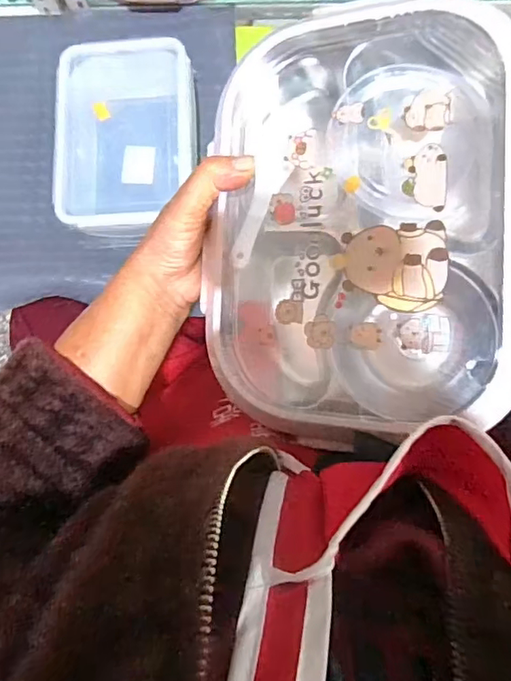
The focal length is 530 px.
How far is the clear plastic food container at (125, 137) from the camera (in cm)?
63.0
